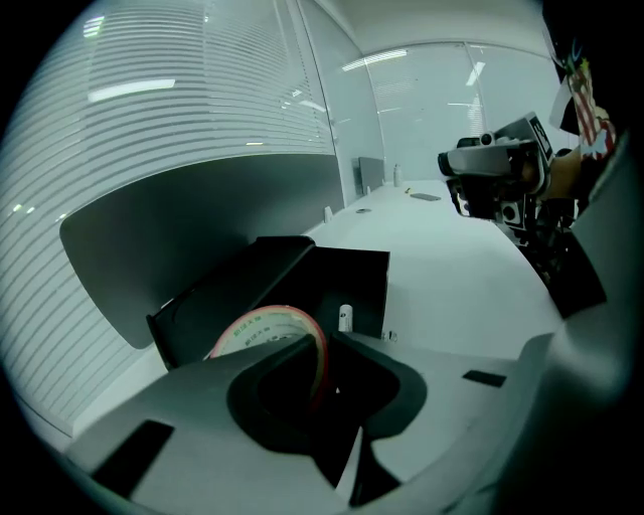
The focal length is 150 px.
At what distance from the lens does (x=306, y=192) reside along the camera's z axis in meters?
0.45

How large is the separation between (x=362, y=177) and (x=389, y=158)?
983 mm

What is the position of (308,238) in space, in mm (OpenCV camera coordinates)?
(-20, -27, 248)

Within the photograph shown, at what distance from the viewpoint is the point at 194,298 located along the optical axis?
0.535 ft

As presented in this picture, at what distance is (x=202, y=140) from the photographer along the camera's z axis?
0.712 feet

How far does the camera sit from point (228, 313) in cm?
13.4

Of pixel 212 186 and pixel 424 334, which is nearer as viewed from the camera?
pixel 424 334

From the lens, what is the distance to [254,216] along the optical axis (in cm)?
31.3

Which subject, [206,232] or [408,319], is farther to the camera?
[206,232]

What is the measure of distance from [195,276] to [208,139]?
280mm

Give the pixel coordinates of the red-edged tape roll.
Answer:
[264, 331]

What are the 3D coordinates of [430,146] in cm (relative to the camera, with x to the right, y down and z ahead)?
(112.5, -111.9, 115.5)

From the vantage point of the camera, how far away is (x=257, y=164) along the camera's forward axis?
29.5 cm

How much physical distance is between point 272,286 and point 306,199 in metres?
0.36

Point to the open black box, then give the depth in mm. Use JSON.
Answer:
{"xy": [337, 277], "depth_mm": 253}

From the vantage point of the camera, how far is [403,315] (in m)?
0.17

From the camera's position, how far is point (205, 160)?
23.5cm

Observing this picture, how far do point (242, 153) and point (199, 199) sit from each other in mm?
169
